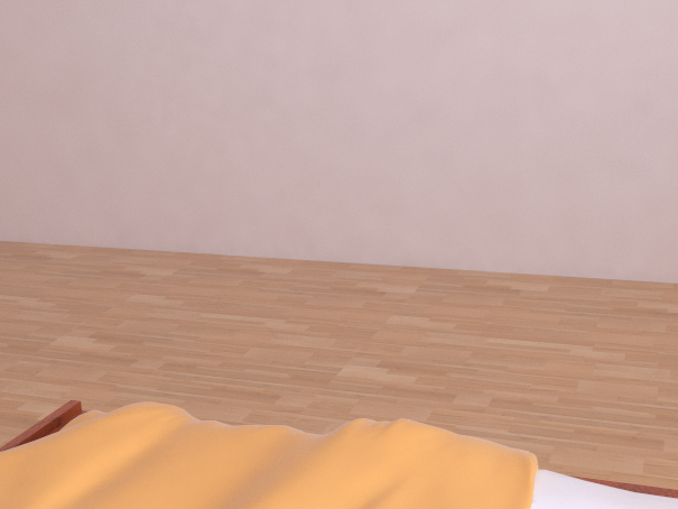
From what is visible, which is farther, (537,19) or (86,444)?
(537,19)

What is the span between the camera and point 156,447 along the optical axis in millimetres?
1301

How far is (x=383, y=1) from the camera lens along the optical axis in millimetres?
2955

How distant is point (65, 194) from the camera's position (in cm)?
355

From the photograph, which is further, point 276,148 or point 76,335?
point 276,148

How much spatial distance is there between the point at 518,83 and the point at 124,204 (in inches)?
56.7

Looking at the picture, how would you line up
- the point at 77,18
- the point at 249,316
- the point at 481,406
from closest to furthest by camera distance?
the point at 481,406 → the point at 249,316 → the point at 77,18

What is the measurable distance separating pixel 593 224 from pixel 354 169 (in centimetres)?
75

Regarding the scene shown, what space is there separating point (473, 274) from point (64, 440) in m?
1.93

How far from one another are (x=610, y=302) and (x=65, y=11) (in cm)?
202

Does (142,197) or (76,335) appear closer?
(76,335)

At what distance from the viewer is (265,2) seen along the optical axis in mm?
3088

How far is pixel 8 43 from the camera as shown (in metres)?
3.47

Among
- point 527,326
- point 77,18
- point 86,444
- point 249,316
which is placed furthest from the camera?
point 77,18

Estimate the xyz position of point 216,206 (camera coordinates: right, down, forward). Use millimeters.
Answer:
(-412, -161, 3348)

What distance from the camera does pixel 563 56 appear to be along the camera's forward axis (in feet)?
9.25

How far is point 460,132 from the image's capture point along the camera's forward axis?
298cm

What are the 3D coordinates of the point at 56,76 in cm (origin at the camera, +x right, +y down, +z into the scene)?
(-98, -62, 343)

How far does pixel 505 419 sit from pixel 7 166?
2293 mm

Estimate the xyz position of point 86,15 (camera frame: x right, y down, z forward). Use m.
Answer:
(-0.85, -0.81, 3.32)

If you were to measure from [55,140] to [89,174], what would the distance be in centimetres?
17

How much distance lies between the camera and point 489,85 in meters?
2.91

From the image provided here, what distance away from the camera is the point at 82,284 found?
123 inches
